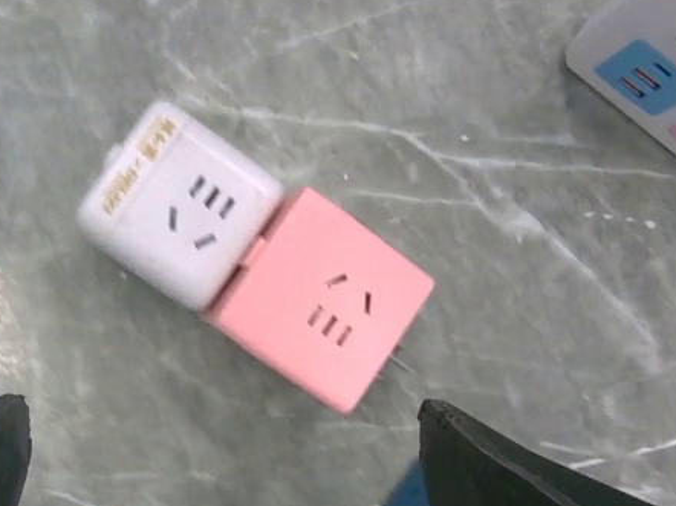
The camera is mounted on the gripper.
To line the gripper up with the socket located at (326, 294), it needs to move three centimetres to the right.
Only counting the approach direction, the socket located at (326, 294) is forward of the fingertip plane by eight centimetres.
